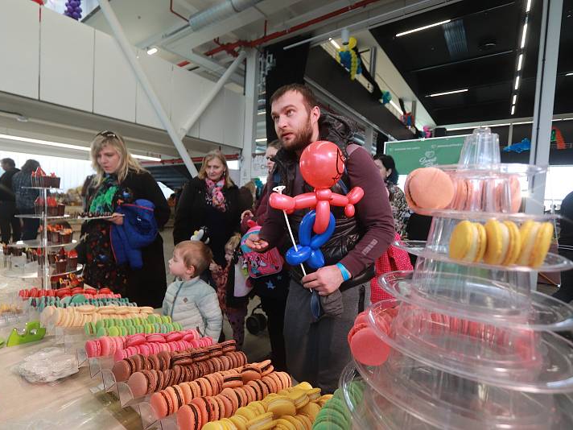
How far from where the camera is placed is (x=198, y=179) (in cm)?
227

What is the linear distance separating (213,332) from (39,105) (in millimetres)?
3622

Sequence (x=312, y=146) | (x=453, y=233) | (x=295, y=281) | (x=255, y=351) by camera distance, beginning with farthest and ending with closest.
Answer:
(x=255, y=351)
(x=295, y=281)
(x=312, y=146)
(x=453, y=233)

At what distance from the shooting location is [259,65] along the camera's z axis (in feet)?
17.5

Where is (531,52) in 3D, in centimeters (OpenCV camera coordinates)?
(396, -261, 496)

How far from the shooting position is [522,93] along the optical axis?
6.58 meters

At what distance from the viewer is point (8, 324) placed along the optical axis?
1.21 metres

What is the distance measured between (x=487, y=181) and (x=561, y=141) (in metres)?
5.11

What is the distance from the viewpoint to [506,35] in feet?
14.8

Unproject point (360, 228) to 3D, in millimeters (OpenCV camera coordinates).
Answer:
(267, 48, 1118)

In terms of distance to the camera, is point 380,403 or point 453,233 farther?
point 380,403

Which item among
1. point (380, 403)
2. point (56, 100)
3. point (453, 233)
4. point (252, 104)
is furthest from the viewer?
point (252, 104)

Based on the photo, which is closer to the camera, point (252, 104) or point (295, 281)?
point (295, 281)

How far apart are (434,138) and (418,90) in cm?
355

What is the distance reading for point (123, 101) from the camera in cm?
407

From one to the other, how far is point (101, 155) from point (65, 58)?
2511 mm

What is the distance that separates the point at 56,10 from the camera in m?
3.77

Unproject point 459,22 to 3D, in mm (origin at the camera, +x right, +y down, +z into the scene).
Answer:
(2429, -2685, 4314)

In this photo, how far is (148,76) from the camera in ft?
14.1

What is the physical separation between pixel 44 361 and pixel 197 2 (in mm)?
4914

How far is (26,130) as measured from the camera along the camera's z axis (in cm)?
473

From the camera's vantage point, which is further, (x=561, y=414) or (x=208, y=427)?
(x=208, y=427)

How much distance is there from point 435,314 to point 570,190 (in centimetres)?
297
